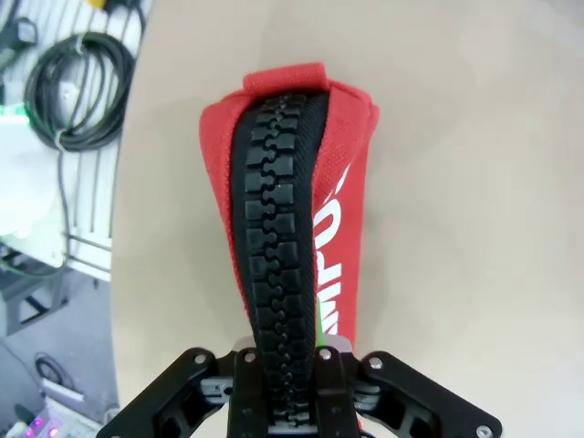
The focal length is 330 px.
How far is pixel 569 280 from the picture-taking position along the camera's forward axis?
0.20 m

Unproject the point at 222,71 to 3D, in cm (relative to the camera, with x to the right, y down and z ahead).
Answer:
(-4.3, -9.5, 18.6)

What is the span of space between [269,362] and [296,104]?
7.4 centimetres

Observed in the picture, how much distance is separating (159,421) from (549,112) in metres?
0.27

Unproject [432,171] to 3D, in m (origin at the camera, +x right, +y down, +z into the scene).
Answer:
(0.086, -0.033, 0.190)

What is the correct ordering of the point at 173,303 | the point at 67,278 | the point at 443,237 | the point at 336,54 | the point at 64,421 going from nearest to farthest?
1. the point at 336,54
2. the point at 443,237
3. the point at 173,303
4. the point at 67,278
5. the point at 64,421

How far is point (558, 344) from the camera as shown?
212 millimetres

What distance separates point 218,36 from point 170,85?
0.04 m

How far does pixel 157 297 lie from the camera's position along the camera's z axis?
0.750 ft

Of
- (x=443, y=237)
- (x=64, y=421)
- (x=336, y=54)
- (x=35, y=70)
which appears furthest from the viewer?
(x=64, y=421)

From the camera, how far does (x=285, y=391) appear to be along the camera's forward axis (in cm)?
9.0

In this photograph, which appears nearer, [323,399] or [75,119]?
[323,399]

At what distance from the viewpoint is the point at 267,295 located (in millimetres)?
85

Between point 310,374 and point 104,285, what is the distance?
4.618 ft

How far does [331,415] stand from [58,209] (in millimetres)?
416

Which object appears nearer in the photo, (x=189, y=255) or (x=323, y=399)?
(x=323, y=399)

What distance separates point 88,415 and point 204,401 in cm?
211.6

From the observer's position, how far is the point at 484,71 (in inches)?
6.70

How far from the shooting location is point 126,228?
217 millimetres

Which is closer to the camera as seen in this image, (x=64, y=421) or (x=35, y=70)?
(x=35, y=70)

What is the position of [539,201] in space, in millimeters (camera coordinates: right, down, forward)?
(173, -17, 186)

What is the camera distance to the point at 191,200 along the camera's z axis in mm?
208

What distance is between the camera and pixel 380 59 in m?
0.18
